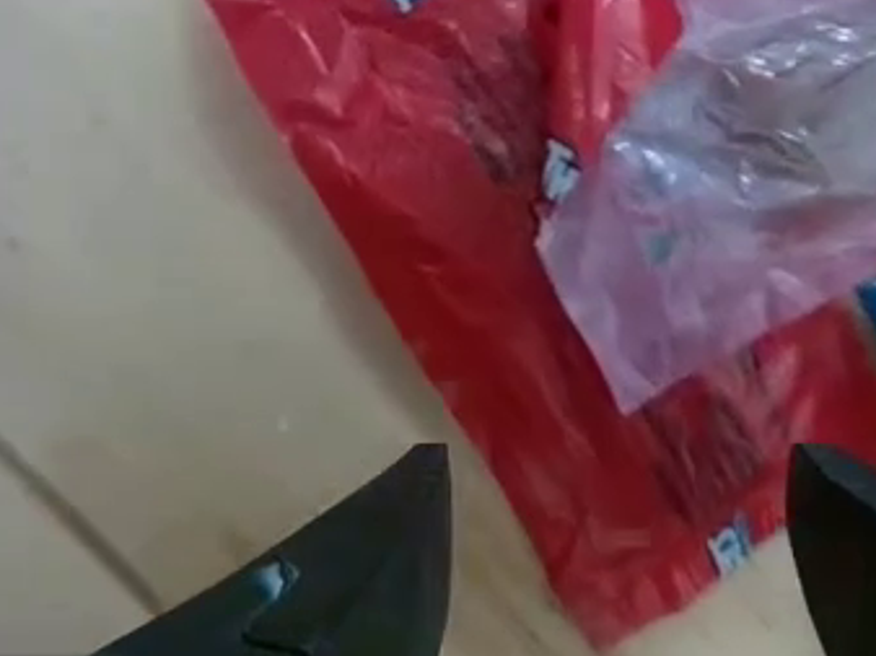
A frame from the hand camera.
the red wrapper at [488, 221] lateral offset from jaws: Left by 2.1 cm
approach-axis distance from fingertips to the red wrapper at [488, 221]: 1.8 cm
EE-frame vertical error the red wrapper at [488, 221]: Up by 3.1 cm
